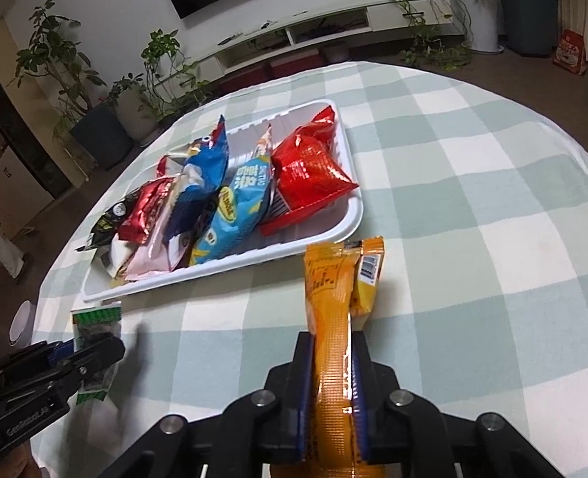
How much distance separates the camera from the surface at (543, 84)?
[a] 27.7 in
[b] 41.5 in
b
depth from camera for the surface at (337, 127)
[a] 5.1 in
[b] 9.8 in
b
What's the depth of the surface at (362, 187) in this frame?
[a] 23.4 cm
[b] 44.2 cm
a
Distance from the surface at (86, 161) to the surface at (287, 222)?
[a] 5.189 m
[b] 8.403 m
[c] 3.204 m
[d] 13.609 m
c
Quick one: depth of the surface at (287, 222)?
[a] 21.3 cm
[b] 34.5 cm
a
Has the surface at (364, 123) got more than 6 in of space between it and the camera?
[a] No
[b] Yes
b
